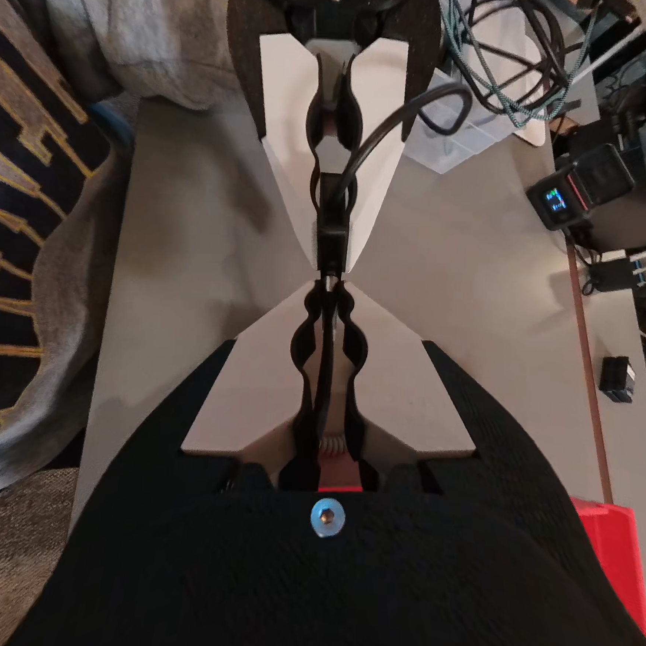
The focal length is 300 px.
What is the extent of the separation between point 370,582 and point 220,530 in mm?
24

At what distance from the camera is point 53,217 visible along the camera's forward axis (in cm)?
18.8

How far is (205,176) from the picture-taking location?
25.9cm

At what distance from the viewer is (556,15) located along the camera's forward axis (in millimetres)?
560

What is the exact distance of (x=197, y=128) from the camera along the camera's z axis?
262 millimetres

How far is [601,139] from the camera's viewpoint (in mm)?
512

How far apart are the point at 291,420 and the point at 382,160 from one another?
0.119m

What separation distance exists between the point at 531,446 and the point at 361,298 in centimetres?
7.0

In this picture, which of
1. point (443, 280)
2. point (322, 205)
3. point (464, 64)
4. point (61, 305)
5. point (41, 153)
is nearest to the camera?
point (322, 205)

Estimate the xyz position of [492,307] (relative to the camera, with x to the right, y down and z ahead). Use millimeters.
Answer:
(216, -22, 374)

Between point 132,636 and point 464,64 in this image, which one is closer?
point 132,636

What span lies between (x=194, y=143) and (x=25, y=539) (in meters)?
0.964

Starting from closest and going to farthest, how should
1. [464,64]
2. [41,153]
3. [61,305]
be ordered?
[41,153] → [61,305] → [464,64]

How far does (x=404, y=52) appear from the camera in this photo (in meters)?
0.123

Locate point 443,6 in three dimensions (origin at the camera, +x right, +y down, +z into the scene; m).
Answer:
(0.142, -0.372, 0.330)

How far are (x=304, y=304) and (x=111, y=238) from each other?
21.7cm

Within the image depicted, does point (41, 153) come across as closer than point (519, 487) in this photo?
No

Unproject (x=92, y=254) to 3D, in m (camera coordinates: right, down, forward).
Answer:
(-0.174, -0.053, 0.229)

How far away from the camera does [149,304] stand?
0.231 m

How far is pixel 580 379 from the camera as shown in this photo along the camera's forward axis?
42.0 cm

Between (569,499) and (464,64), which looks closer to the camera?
(569,499)

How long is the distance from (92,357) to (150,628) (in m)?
0.285

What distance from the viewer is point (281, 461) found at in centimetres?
7.4
